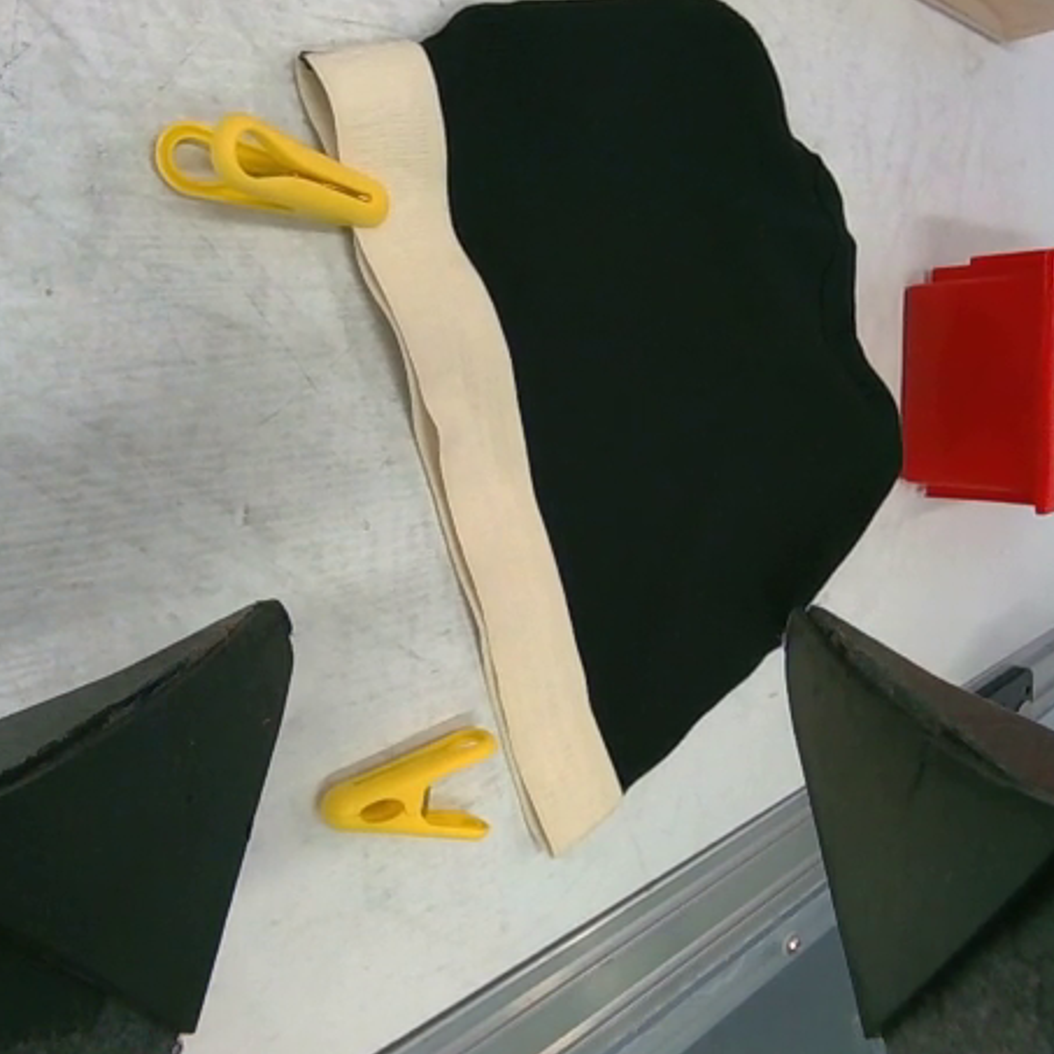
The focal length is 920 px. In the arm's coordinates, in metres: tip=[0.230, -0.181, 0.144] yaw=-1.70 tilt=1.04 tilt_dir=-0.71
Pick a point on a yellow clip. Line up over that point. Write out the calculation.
Yellow clip: pixel (268, 171)
Going straight down, the gripper lands at: (227, 549)
Gap right in the image ≈ 0.004 m
Gap up in the image ≈ 0.095 m
Image right, in the arm's axes = (cos(yaw), sin(yaw)) = (cos(-1.70), sin(-1.70)) = (-0.129, -0.992)
Image up, in the arm's axes = (-sin(yaw), cos(yaw)) = (0.992, -0.129)
Move = gap right × image right + gap up × image up = 0.004 × (-0.129, -0.992) + 0.095 × (0.992, -0.129) = (0.094, -0.016) m
Goal = tip + move = (0.230, -0.181) + (0.094, -0.016) = (0.324, -0.197) m
Length of the move = √(0.094² + (-0.016)²) = 0.095 m
Lined up before moving (within 0.02 m)? 0.095 ≥ 0.02, so no
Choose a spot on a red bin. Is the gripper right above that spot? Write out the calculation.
Red bin: pixel (987, 436)
Going straight down, the gripper lands at: (227, 549)
Gap right in the image ≈ 0.349 m
Gap up in the image ≈ 0.034 m
Image right, in the arm's axes = (cos(yaw), sin(yaw)) = (cos(-1.70), sin(-1.70)) = (-0.129, -0.992)
Image up, in the arm's axes = (-sin(yaw), cos(yaw)) = (0.992, -0.129)
Move = gap right × image right + gap up × image up = 0.349 × (-0.129, -0.992) + 0.034 × (0.992, -0.129) = (-0.011, -0.351) m
Goal = tip + move = (0.230, -0.181) + (-0.011, -0.351) = (0.219, -0.532) m
Length of the move = √((-0.011)² + (-0.351)²) = 0.351 m
Lined up (within 0.02 m)? 0.351 ≥ 0.02, so no
